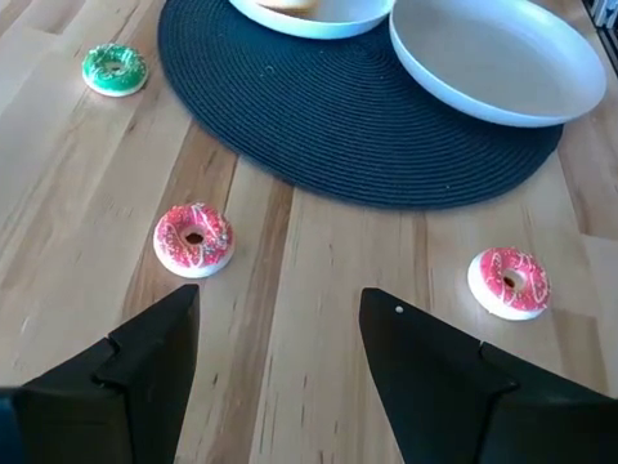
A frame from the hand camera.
Input: Which way across the photo must the frosted donut at (507, 275) be dragged so that it reaches the mint donut at (115, 71)? Answer right or left.
Output: left
Input: Keeping the gripper fixed, which way in the image must the round white plate at (493, 53) be moved to line up with it: left or right?
Output: left
Input: Judging by depth from the camera, is the round white plate at (493, 53) farther or closer than the frosted donut at (507, 275)?
Output: farther
Input: In the image, to move the frosted donut at (507, 275) to the round white plate at (493, 53), is the direction down or up?
Output: up
Input: Quick check: if the gripper pushes 120 mm straight ahead, do the fingertips stop short of the mint donut at (115, 71)? Return a boolean.
Output: True
Input: which way does the frosted donut at (507, 275) move in the image to get to the mint donut at (115, 71), up or down?
Output: up
